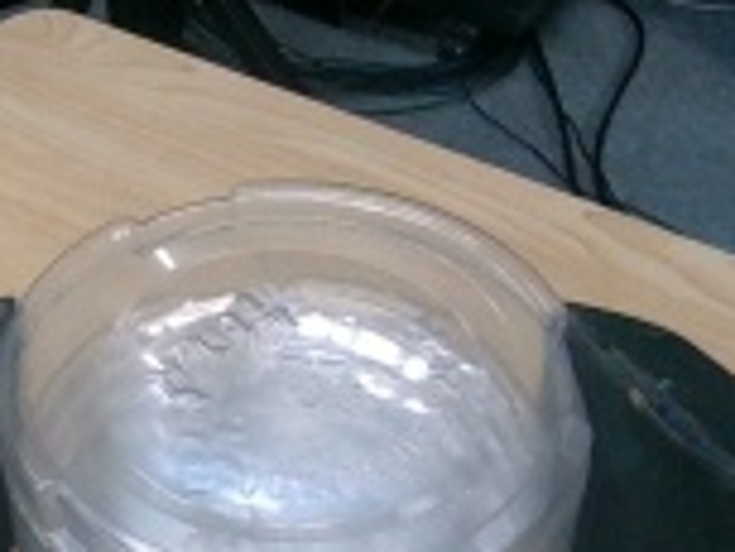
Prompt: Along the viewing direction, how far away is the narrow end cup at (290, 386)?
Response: Approx. 8.6 cm.

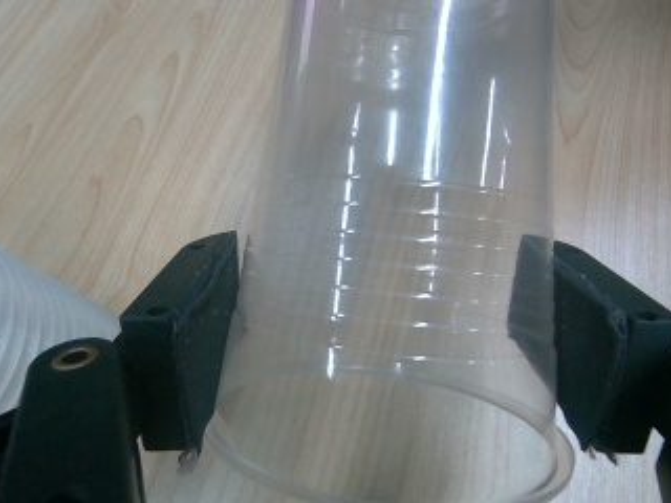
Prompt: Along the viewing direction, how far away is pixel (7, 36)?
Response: Approx. 30.0 cm.

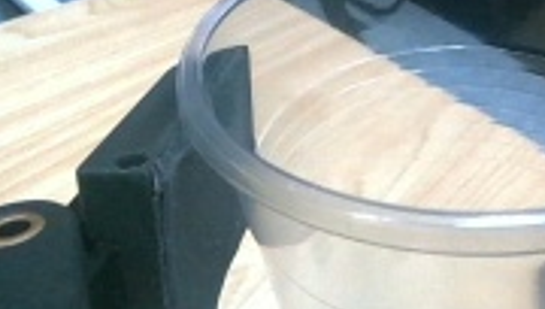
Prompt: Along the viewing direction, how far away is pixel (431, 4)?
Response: Approx. 12.5 cm.

